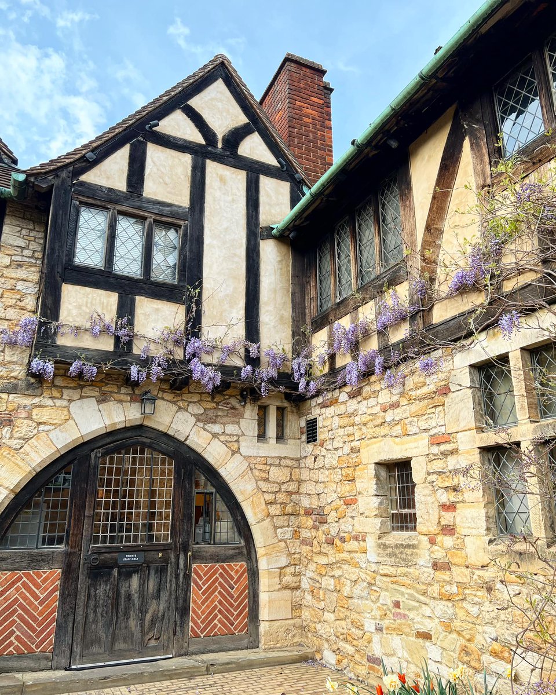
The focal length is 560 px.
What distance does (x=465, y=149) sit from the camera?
4.38m

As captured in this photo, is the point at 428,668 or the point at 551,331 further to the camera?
the point at 428,668

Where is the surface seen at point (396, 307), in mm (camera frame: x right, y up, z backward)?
(1020, 347, -4859)

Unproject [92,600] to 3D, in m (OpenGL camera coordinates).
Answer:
(-1.74, -2.39, -5.32)

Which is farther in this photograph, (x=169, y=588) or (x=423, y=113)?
(x=169, y=588)

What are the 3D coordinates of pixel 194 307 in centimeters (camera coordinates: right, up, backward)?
(-88, 42, -595)

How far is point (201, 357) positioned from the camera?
5.92 meters

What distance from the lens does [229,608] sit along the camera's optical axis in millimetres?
5797

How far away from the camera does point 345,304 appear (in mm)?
5809

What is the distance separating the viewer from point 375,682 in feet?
15.3

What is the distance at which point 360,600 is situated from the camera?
504 centimetres

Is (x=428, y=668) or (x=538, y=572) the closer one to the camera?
(x=538, y=572)

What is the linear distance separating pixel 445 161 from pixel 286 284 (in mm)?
2580

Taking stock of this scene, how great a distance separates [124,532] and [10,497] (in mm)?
1126

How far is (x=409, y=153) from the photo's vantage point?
16.5 ft

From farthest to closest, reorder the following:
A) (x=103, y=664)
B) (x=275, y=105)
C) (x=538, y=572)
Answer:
(x=275, y=105)
(x=103, y=664)
(x=538, y=572)

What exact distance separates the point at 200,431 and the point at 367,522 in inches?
79.1

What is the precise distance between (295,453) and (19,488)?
9.47 ft

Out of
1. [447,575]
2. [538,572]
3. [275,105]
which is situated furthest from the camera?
[275,105]

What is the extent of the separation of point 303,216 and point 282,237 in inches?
23.8

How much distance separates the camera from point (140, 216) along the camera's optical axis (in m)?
6.10

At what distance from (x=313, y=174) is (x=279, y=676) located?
20.9ft

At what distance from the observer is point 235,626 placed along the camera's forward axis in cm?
576
